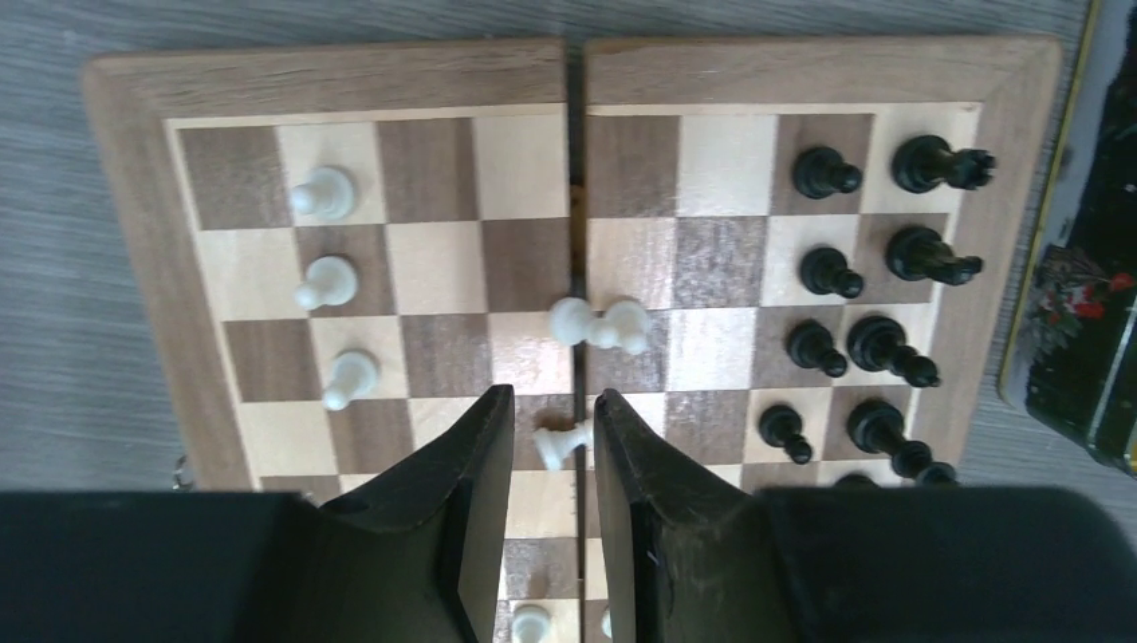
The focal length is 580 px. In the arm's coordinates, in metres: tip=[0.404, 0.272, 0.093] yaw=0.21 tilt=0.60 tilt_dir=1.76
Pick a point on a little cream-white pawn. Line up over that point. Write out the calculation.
Little cream-white pawn: pixel (561, 445)
Spot straight below the gripper: (549, 342)
Offset right in the image ≈ 0.003 m
Offset up in the image ≈ -0.033 m
Image right, in the arm's axes = (cos(yaw), sin(yaw)) = (cos(0.21), sin(0.21)) = (0.978, 0.208)
Image up, in the arm's axes = (-sin(yaw), cos(yaw)) = (-0.208, 0.978)
Move = offset right × image right + offset up × image up = 0.003 × (0.978, 0.208) + (-0.033) × (-0.208, 0.978) = (0.010, -0.032) m
Target = tip + move = (0.404, 0.272) + (0.010, -0.032) = (0.414, 0.240) m
Length of the move = √(0.010² + (-0.032)²) = 0.034 m
Lined up before moving (within 0.02 m)? 0.034 ≥ 0.02, so no
